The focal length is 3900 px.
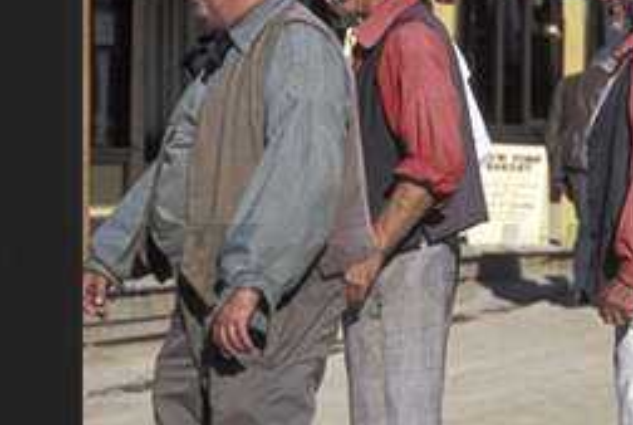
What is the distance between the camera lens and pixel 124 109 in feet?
102

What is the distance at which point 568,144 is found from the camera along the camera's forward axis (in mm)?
26490

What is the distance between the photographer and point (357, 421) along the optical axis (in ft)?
32.8

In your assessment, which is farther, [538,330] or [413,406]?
[538,330]

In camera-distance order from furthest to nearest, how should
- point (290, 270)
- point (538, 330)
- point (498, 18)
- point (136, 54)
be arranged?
1. point (498, 18)
2. point (136, 54)
3. point (538, 330)
4. point (290, 270)

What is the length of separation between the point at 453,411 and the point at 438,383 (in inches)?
406

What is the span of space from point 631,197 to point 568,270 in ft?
76.6

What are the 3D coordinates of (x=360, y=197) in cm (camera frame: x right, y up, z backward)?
(10, 3, -849)

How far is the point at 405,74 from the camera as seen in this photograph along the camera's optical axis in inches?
382

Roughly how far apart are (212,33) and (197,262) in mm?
535

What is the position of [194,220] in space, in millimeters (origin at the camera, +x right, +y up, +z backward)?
(-258, -16, -8268)

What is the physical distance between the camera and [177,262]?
842cm

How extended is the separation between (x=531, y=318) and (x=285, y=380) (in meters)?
18.9

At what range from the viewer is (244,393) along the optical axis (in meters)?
8.03

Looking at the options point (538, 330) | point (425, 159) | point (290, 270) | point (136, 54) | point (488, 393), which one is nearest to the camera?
point (290, 270)

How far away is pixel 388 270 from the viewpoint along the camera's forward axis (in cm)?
982

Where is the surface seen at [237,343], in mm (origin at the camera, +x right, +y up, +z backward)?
(-158, -260, -7777)

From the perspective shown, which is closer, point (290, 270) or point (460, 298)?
point (290, 270)

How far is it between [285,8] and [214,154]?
38 centimetres

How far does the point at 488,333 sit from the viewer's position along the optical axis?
1010 inches

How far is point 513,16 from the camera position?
130 feet

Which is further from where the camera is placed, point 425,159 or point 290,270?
point 425,159

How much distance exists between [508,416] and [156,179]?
37.7ft
